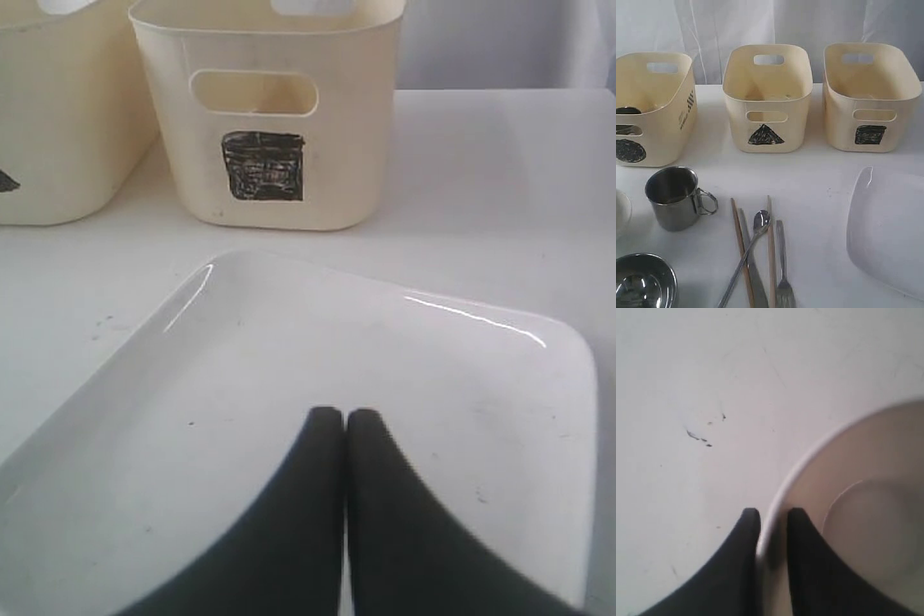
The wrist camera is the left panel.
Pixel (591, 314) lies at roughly 38.8 cm from the camera.
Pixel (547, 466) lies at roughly 30.0 cm from the camera.
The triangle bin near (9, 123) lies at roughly 41.9 cm from the camera.
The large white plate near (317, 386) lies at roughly 34.6 cm from the camera.
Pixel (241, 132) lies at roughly 41.2 cm from the camera.
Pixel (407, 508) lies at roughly 8.1 cm from the camera.
